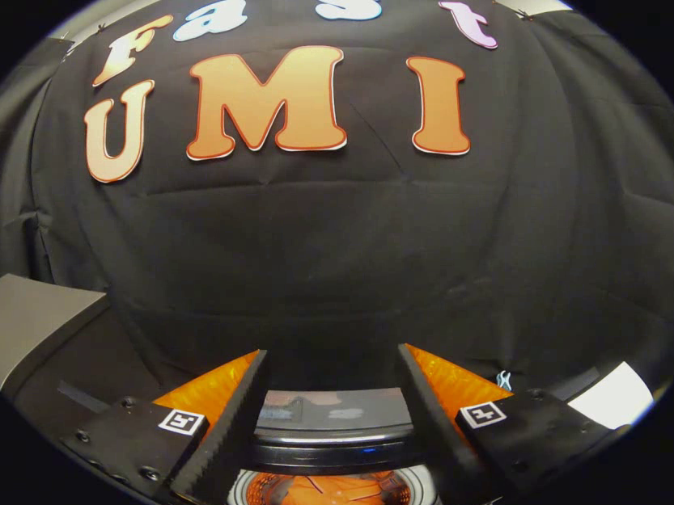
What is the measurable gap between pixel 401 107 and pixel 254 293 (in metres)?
0.60

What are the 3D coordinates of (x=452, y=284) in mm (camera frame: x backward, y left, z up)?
(-639, -300, -94)

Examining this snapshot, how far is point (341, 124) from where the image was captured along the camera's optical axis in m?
0.51

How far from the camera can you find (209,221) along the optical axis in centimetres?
54.3

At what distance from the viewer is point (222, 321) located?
0.61 m

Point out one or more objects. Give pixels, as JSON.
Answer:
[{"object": "grey slanted panel", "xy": [24, 324]}]

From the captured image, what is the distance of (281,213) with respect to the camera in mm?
549

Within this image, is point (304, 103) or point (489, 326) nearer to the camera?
point (304, 103)

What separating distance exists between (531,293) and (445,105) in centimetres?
70.4

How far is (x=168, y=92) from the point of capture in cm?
44.4

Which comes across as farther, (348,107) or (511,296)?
(511,296)

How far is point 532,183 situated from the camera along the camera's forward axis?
584 millimetres

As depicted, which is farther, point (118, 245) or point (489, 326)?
point (489, 326)

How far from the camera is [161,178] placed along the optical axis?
50.7 cm

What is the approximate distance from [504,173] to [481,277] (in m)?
0.33

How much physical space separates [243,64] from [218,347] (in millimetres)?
843

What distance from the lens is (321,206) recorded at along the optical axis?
55.2 centimetres

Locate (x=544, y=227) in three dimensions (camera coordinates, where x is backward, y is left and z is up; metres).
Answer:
(-0.629, -0.638, 0.086)
